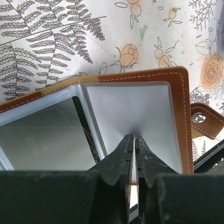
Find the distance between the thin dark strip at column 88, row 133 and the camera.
~15.3 cm
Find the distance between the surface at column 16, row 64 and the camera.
~12.9 cm
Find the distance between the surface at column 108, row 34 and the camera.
~15.0 cm
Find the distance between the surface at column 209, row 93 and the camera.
~22.8 cm
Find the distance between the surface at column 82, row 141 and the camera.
~15.2 cm
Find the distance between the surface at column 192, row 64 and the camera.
~20.2 cm
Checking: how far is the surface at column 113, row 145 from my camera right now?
~16.0 cm
